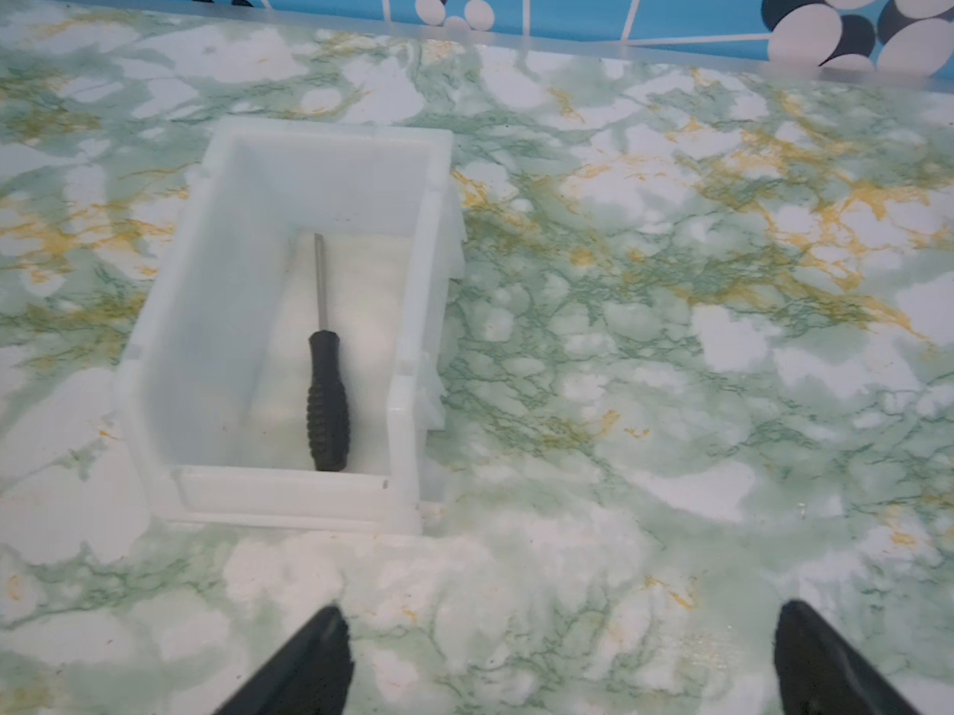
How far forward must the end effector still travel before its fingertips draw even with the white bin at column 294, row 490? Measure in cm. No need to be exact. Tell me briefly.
11 cm in the pointing direction.
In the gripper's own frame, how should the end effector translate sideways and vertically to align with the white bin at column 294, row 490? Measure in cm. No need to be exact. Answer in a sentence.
To line the gripper up with the white bin at column 294, row 490 in its own frame, it should move 11 cm to the left and 7 cm down.
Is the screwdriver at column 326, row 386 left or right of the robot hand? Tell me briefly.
Left, no doubt.
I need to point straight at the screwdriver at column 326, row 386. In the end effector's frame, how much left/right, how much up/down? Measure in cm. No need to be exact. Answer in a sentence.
Move 11 cm to the left and 5 cm down.
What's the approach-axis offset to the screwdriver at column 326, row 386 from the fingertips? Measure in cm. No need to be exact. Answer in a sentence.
I'd say 17 cm.
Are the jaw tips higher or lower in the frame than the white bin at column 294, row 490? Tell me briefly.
The jaw tips are lower in the frame.
